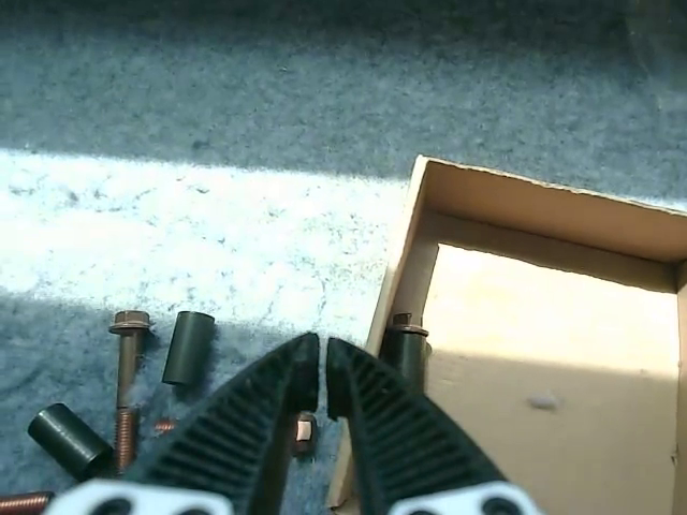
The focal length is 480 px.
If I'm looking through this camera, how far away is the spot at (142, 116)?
About 295 mm.
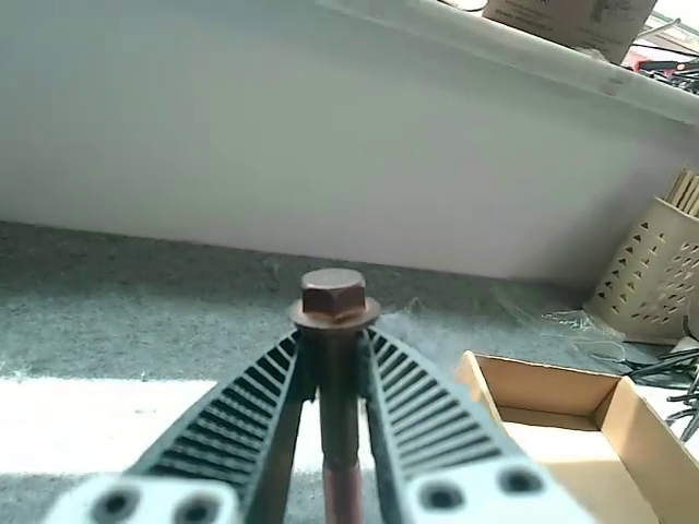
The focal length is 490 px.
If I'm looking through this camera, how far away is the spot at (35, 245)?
About 419 mm.
